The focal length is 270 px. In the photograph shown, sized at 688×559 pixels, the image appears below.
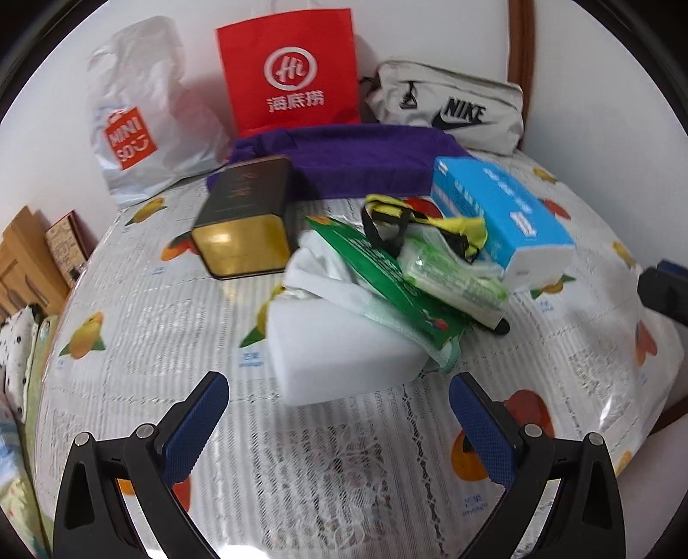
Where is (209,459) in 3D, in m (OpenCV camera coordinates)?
(-0.082, 0.101, 0.128)

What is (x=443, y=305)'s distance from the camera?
0.518ft

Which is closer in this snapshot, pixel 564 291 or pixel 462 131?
pixel 564 291

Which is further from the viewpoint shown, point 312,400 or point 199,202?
point 199,202

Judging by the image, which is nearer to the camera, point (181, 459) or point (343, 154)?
point (181, 459)

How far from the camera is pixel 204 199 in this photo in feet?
1.07

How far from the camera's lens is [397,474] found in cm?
12.2

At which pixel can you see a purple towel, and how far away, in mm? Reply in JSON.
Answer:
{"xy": [345, 158], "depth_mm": 363}

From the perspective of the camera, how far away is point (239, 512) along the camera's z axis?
108mm

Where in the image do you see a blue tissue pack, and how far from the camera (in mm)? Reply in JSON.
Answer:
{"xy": [498, 205], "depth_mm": 185}

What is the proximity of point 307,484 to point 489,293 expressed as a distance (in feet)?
0.52

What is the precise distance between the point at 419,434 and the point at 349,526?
0.224ft

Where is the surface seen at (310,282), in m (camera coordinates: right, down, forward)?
(-0.016, -0.009, 0.142)

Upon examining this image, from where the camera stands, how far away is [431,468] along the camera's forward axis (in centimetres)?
12.2

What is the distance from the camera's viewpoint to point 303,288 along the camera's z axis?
0.14 m

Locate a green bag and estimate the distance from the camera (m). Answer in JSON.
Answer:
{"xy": [388, 275], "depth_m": 0.149}

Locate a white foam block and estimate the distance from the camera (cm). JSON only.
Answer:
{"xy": [345, 353], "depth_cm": 12.7}

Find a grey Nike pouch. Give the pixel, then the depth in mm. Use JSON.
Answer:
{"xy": [447, 107], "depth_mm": 364}

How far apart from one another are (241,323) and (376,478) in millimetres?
145

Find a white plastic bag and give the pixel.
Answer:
(142, 125)

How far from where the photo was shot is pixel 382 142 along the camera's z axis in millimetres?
403

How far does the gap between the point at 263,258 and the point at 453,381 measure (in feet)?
0.56

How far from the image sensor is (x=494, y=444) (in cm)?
6.6
